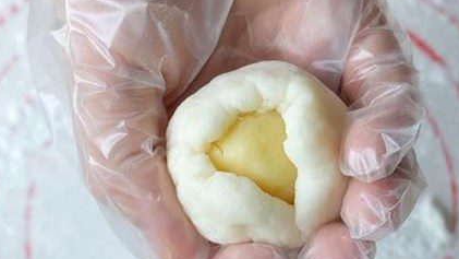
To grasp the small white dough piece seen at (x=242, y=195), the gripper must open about 1.9 inches.
